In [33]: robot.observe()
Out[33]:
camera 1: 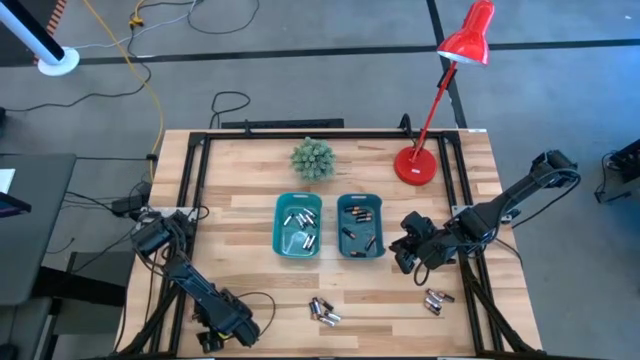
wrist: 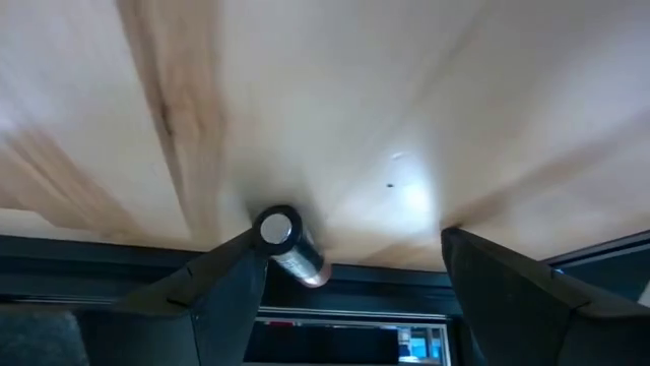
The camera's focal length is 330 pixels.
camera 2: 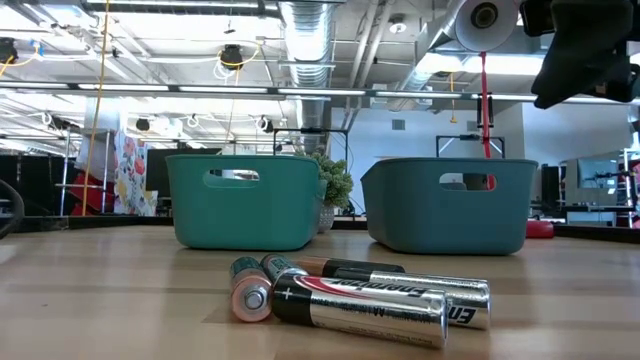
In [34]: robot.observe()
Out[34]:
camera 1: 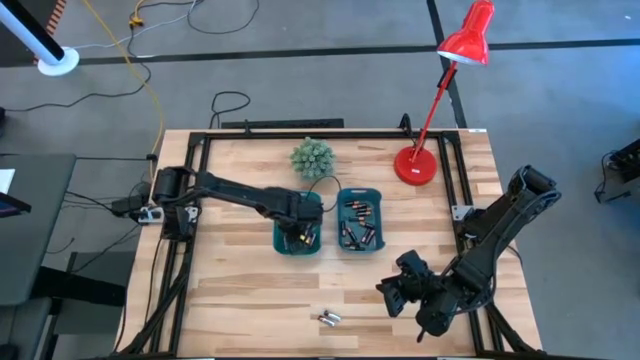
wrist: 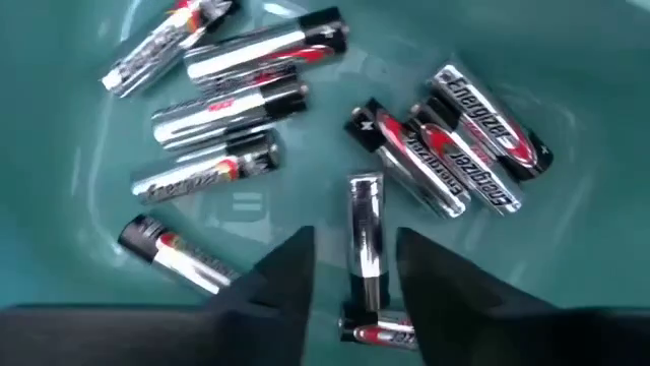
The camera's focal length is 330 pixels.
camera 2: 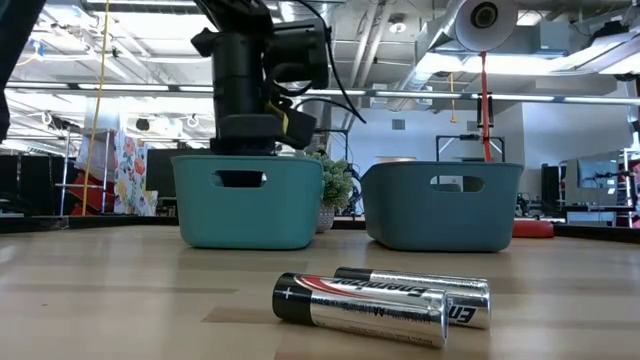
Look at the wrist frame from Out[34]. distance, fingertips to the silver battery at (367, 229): 0.3 inches
